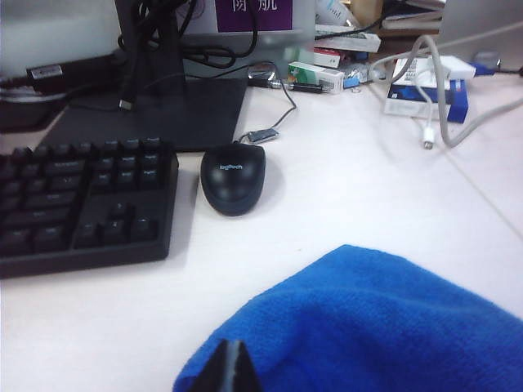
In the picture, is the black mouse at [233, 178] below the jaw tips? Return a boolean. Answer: false
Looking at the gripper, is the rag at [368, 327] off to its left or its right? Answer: right
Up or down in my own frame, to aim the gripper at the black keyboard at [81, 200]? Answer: down
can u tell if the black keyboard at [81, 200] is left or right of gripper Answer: left
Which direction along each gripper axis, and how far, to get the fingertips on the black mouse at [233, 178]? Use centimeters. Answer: left 2.4 cm, down 6.4 cm, forward 22.7 cm
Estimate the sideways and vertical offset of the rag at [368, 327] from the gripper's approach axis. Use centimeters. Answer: right 5.4 cm, down 5.2 cm
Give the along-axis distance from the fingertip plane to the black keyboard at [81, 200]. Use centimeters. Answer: 20.0 cm
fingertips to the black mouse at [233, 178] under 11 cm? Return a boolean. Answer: false
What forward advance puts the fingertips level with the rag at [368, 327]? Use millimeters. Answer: 53 mm
